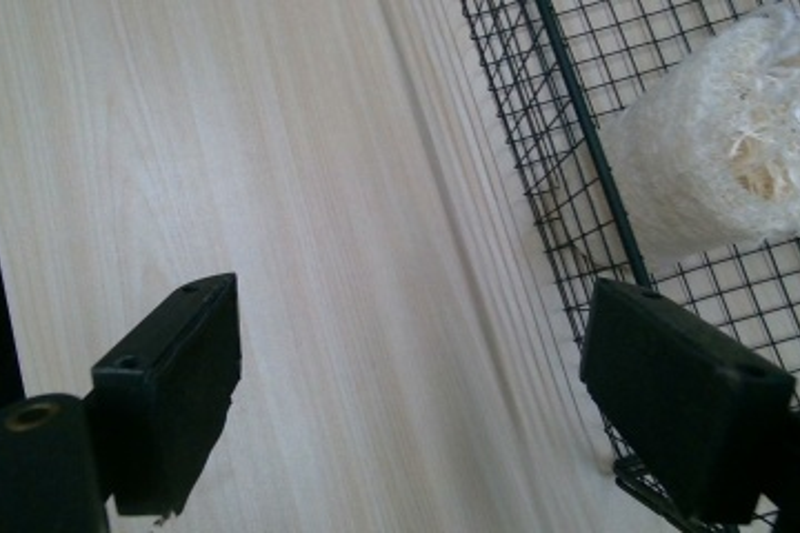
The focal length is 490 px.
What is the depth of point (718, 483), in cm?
6.6
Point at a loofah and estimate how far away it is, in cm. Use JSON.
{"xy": [718, 147], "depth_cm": 13.1}
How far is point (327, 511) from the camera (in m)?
0.206
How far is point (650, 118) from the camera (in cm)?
14.7
